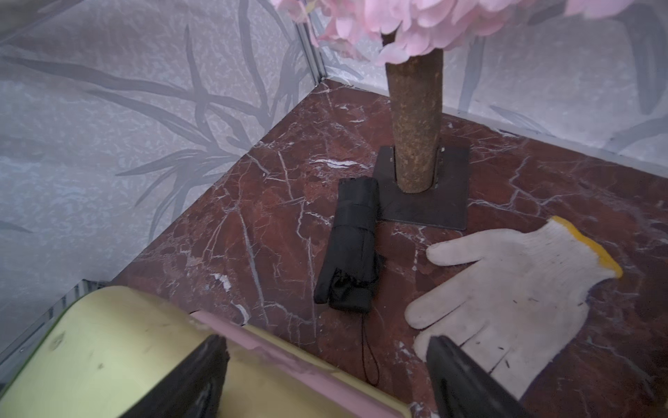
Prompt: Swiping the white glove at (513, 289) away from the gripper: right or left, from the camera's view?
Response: right

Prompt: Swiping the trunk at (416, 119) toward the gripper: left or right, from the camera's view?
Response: left

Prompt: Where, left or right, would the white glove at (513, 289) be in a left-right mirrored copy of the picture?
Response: left

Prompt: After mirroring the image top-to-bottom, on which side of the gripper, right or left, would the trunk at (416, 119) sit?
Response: right

